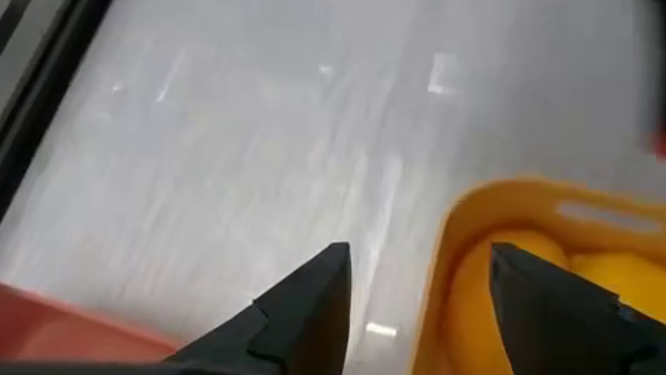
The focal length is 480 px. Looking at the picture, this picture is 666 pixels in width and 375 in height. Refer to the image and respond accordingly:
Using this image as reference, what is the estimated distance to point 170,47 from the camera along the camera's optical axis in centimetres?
35.7

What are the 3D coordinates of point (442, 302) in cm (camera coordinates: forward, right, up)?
(23.2, 5.5, -5.7)

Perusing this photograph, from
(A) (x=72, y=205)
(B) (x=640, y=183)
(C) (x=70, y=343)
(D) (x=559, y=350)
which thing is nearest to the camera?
(D) (x=559, y=350)

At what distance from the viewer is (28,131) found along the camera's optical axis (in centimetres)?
34.6

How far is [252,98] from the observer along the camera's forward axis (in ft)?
1.085

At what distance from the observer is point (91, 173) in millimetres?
333

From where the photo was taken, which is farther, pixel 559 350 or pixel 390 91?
pixel 390 91

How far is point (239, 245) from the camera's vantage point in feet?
0.978

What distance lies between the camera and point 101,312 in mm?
299

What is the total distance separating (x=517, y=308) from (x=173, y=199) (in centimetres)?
26.6

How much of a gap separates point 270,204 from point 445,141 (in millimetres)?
118

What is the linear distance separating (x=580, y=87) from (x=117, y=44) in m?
0.329

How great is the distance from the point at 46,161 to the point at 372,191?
227mm

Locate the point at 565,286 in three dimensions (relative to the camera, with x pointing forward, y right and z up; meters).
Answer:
(0.077, 0.040, -0.017)

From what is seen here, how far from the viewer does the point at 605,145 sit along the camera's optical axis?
0.276 m

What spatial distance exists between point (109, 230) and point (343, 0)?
0.223 meters

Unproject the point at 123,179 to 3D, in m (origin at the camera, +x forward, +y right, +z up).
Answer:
(0.327, -0.137, 0.005)

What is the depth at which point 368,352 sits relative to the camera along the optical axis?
0.264 m

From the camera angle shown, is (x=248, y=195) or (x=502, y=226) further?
(x=248, y=195)

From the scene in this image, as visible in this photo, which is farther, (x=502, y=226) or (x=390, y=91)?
(x=390, y=91)

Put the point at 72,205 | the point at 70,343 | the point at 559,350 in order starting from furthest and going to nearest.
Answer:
the point at 72,205 > the point at 70,343 > the point at 559,350

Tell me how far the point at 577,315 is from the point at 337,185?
236mm

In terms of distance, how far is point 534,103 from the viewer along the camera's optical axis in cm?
29.3
